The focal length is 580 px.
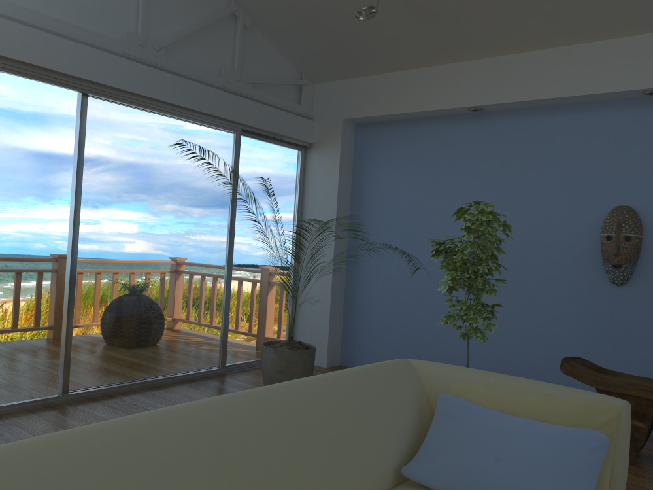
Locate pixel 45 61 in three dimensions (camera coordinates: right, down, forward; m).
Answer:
(-1.62, -1.06, 3.34)

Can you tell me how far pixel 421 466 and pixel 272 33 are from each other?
390 centimetres

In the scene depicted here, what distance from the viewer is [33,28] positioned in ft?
10.7

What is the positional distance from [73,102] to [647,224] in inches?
147

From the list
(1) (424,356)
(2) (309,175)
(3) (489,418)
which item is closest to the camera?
(3) (489,418)

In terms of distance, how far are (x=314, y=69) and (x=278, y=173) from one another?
969 mm

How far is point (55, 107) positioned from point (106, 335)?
4.83 ft

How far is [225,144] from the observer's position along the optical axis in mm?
4549

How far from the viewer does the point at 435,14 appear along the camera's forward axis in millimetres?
4051

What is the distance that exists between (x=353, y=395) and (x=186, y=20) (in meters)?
3.36

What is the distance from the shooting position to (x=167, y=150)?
13.5 feet

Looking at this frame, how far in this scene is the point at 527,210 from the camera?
4293 mm

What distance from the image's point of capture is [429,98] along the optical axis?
460 centimetres

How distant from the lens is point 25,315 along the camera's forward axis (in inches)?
133

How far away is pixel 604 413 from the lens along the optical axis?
1755 mm

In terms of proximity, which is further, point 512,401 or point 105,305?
point 105,305

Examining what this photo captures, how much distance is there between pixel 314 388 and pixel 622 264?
284cm

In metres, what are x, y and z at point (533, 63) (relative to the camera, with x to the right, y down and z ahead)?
(1.46, -1.28, 4.11)

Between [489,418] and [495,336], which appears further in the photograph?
[495,336]

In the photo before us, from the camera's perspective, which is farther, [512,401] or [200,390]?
[200,390]

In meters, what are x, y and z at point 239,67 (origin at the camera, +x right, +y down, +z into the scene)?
(-0.69, -1.41, 4.58)

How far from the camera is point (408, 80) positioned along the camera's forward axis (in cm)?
472

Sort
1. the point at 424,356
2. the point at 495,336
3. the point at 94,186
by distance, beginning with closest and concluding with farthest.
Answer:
1. the point at 94,186
2. the point at 495,336
3. the point at 424,356
